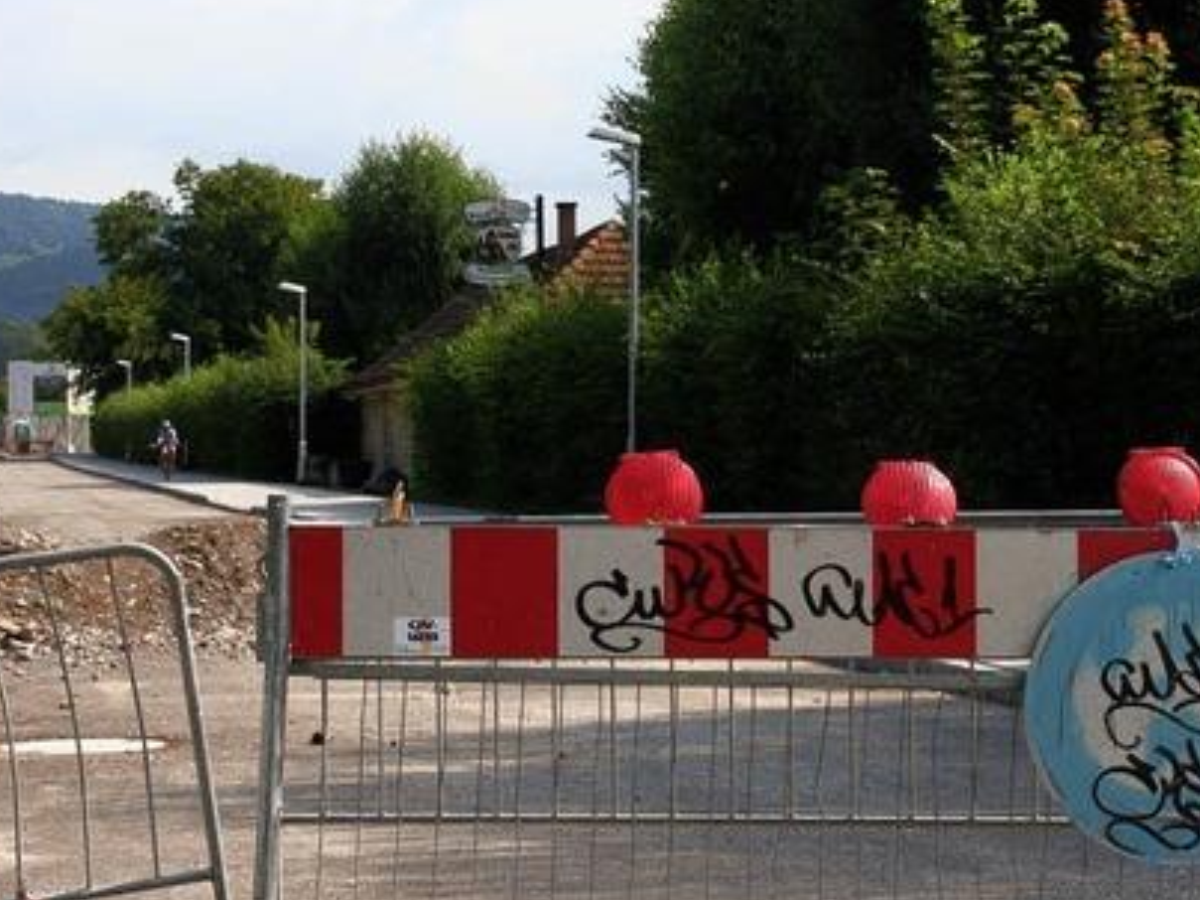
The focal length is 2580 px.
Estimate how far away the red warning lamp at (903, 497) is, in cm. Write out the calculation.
Opposite edges: (861, 494), (957, 494)
Actual size ≈ 26.0 cm
Apparent size = 957 − 861 = 96 px
Distance = focal length × actual size / apparent size = 2580 × 26.0 / 96 = 698.8 cm
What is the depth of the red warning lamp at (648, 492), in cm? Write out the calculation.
Opposite edges: (604, 492), (704, 492)
Actual size ≈ 27.5 cm
Apparent size = 704 − 604 = 100 px
Distance = focal length × actual size / apparent size = 2580 × 27.5 / 100 = 709.5 cm
